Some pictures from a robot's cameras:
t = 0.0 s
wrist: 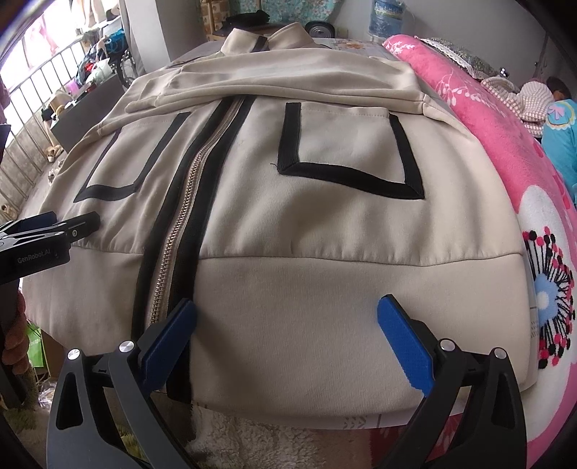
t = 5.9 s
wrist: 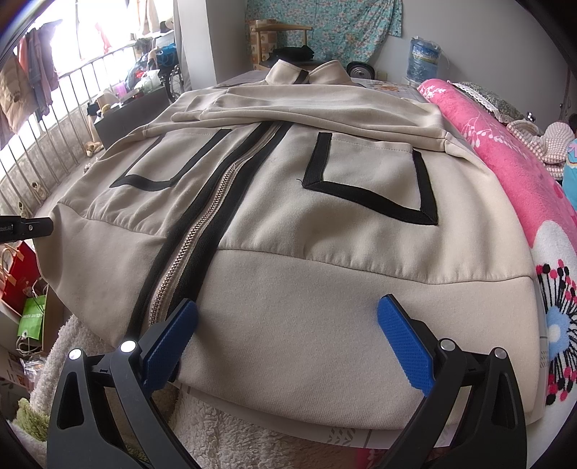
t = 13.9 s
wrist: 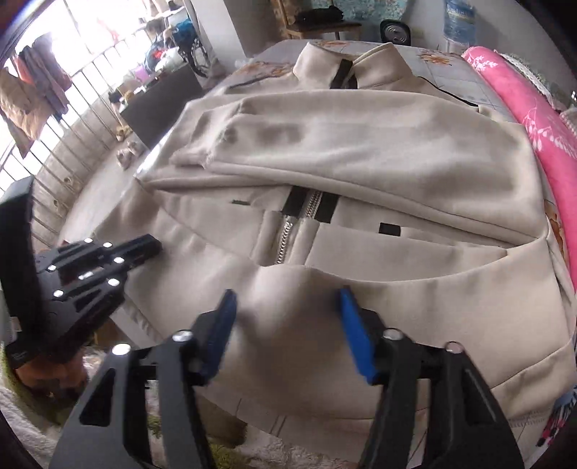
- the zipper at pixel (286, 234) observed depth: 6 inches.
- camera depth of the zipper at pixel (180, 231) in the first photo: 5 inches.
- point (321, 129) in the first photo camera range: 7 inches.
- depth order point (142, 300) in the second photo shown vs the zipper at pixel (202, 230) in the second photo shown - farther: The zipper at pixel (202, 230) in the second photo shown.
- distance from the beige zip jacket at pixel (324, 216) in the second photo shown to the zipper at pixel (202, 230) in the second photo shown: 3 inches.
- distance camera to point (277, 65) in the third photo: 14 inches.
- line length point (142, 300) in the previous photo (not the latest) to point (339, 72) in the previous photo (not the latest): 19 inches.
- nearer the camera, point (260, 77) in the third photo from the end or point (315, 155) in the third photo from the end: Point (315, 155) in the third photo from the end.
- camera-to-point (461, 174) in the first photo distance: 6 inches.
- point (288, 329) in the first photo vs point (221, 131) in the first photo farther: Point (221, 131) in the first photo.
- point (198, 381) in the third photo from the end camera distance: 4 inches.
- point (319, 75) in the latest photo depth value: 10 inches.
